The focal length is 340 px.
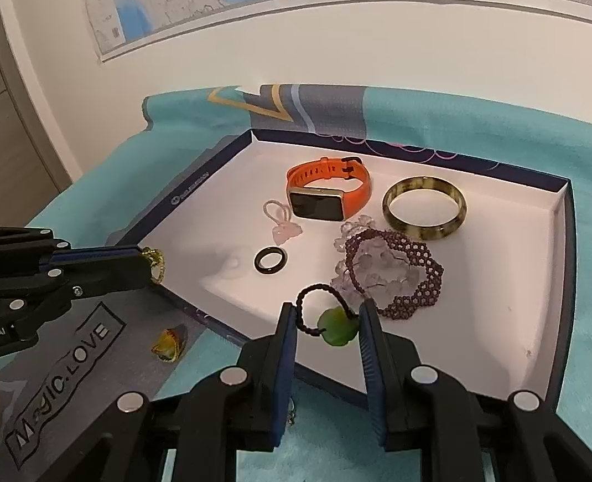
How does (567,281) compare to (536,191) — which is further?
(536,191)

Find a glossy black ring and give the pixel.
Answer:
(270, 261)

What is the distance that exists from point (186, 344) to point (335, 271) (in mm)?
108

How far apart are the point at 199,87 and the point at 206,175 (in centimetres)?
25.3

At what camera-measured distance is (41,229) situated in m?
0.17

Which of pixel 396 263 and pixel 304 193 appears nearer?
pixel 396 263

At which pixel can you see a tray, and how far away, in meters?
(559, 200), 0.192 meters

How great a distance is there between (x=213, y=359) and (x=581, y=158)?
33.1 centimetres

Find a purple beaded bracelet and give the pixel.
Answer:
(401, 275)

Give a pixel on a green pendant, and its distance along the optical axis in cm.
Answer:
(336,325), 12.1 cm

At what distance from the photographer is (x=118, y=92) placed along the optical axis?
636mm

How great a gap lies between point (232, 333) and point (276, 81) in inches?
12.87

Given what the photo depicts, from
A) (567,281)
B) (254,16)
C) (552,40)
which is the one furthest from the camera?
(254,16)

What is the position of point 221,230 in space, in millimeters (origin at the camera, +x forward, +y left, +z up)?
(274, 61, 8)

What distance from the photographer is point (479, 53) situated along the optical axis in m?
0.23

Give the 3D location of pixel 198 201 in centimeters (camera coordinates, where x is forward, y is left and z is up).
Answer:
(29.7, 8.9, 3.5)

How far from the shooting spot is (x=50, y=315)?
0.12 m

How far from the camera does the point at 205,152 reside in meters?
0.39

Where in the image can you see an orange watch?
(330,189)

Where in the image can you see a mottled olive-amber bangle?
(425, 209)

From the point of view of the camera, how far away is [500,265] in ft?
0.61

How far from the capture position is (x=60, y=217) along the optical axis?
0.38 meters

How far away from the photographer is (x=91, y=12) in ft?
1.64
